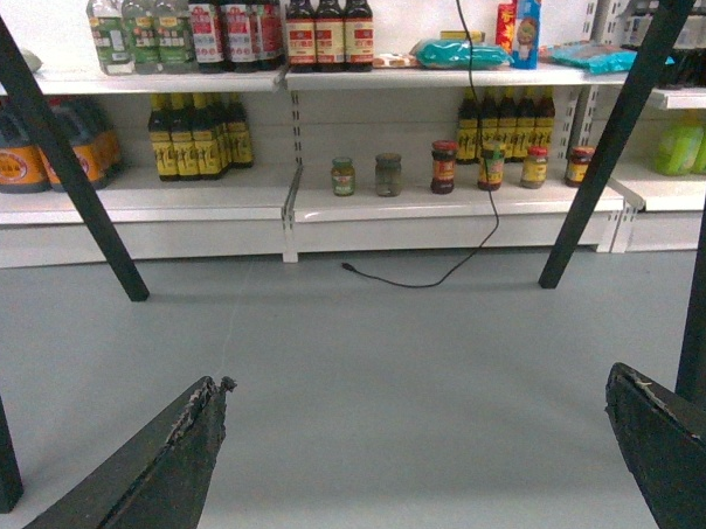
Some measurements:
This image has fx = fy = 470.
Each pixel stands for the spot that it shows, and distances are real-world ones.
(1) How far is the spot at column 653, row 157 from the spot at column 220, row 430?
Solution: 1.77 meters
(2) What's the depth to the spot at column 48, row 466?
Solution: 0.76 meters
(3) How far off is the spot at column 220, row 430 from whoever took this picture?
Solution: 0.10 meters
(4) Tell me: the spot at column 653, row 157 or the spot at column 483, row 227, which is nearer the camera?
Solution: The spot at column 483, row 227
